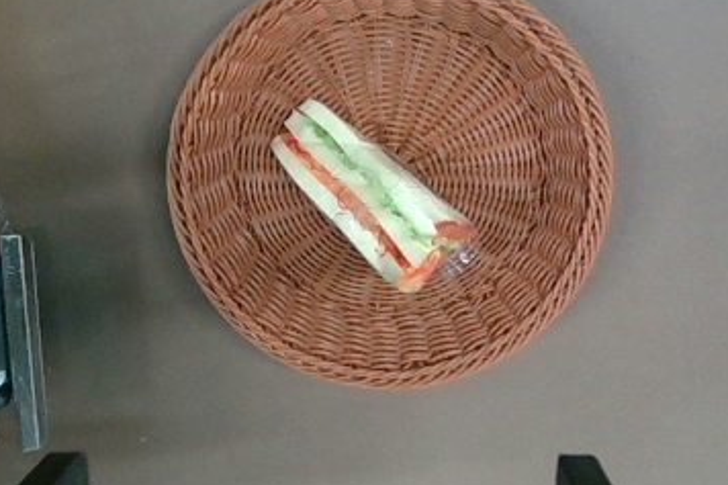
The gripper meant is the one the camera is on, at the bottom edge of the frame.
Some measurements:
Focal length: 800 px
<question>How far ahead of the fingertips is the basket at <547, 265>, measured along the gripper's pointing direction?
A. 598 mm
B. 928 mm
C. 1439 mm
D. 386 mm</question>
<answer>D.</answer>
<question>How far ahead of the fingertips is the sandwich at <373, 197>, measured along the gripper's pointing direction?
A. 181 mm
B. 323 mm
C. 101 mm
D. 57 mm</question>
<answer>B.</answer>
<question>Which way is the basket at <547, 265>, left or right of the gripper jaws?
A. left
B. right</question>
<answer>B.</answer>
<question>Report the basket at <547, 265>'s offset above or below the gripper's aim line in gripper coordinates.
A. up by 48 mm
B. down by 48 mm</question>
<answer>B.</answer>
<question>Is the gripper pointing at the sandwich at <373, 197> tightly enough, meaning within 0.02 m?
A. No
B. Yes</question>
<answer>B.</answer>
